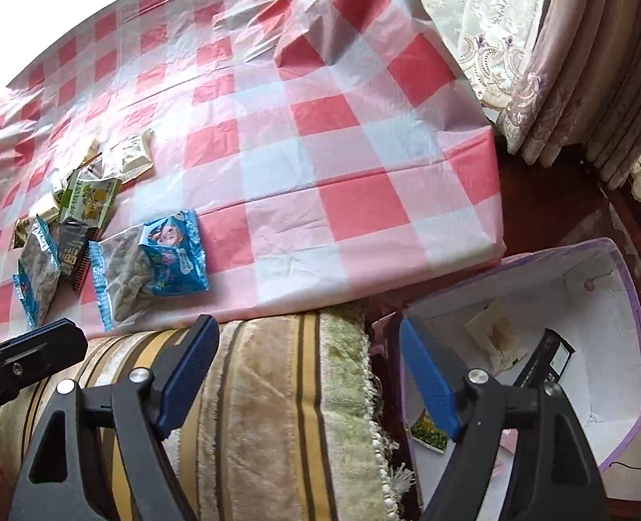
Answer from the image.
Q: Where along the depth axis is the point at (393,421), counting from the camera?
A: 0.169 metres
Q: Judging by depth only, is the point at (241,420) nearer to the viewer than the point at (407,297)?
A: yes
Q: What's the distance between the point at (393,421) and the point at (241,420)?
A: 0.114 metres
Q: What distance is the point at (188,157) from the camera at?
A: 0.238 metres
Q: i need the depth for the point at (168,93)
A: 0.300 metres
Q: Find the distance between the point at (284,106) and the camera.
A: 0.258 metres
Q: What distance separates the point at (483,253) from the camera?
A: 0.185 metres
